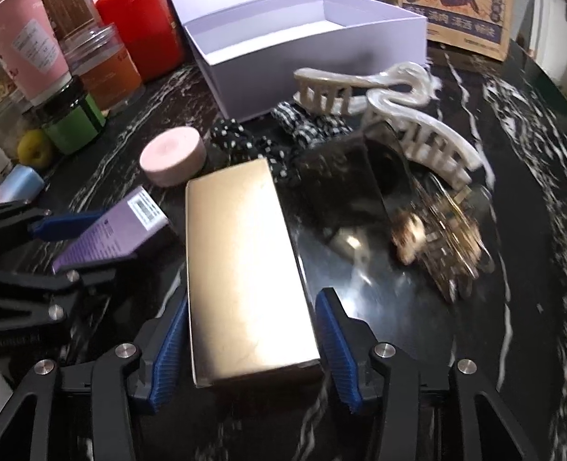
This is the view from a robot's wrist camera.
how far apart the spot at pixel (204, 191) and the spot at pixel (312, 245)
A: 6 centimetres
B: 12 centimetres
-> A
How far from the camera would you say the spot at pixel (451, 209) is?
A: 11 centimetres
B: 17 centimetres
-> A
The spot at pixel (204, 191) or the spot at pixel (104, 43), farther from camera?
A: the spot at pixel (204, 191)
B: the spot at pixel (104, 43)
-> B
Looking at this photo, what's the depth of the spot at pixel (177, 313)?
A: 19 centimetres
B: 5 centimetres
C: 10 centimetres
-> C
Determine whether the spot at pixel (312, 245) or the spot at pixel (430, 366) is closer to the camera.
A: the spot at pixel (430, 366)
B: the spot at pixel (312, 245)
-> A
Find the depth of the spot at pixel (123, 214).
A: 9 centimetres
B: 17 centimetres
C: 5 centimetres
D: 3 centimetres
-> B
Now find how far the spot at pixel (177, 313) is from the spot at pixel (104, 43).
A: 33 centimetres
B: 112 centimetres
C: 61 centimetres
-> A
